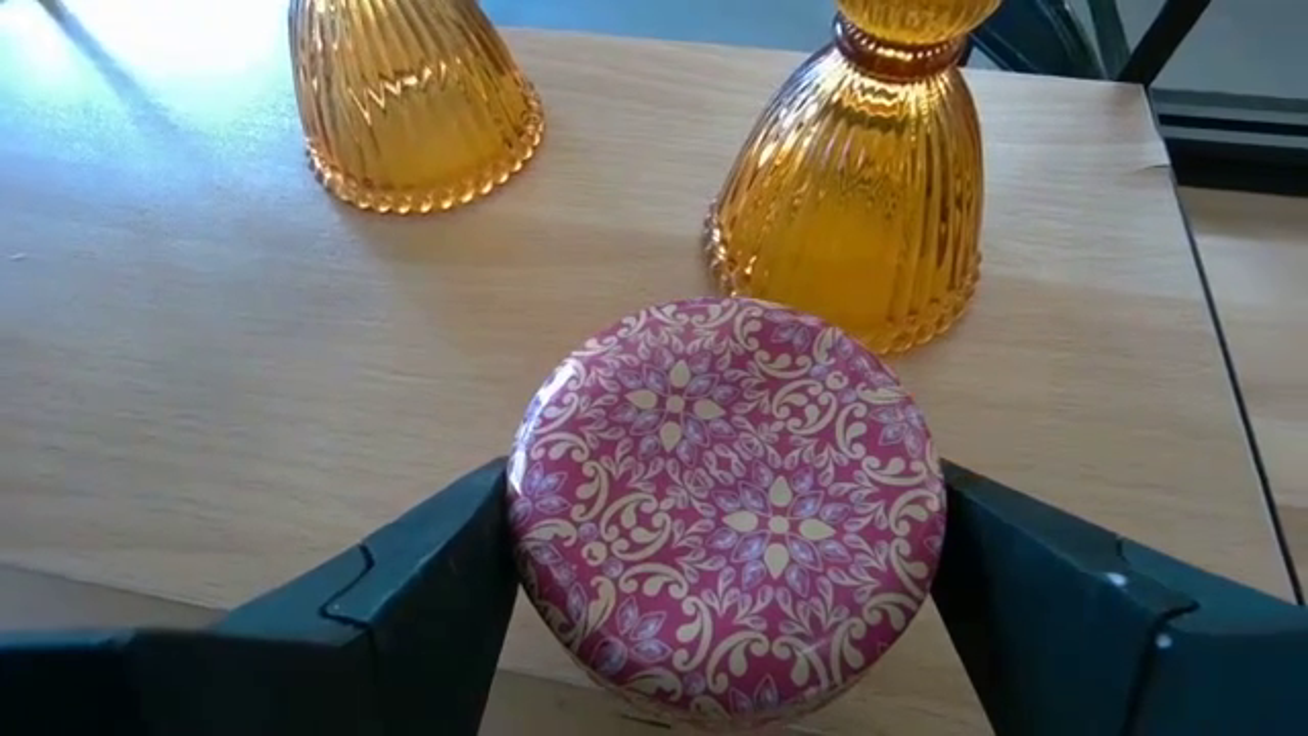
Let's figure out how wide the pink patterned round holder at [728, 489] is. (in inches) 2.3 inches
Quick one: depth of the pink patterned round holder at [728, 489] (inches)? 3.4 inches
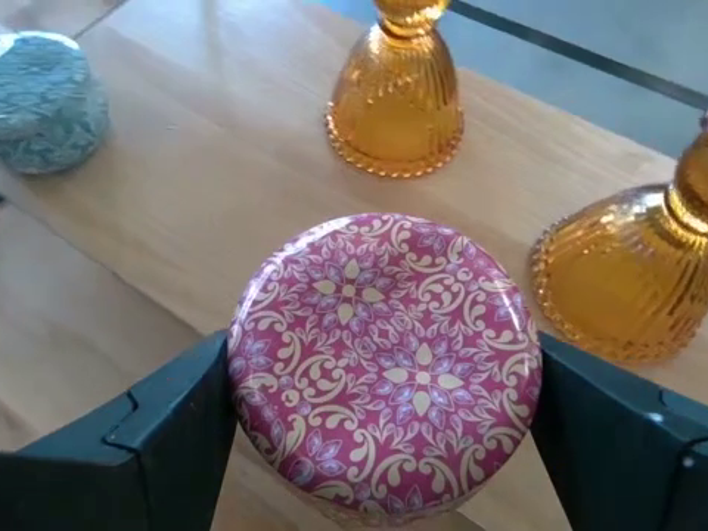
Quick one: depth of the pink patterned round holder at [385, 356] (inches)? 3.4 inches
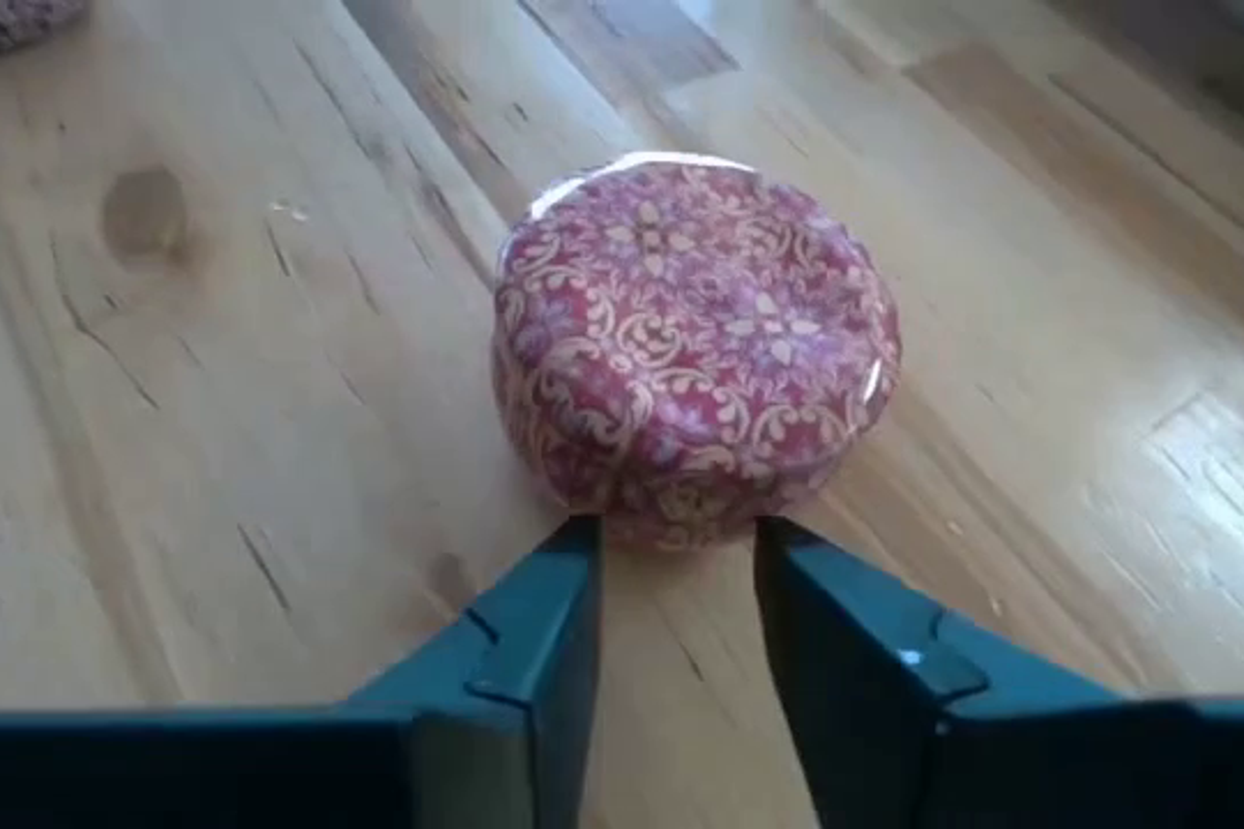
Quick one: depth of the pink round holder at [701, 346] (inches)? 4.0 inches
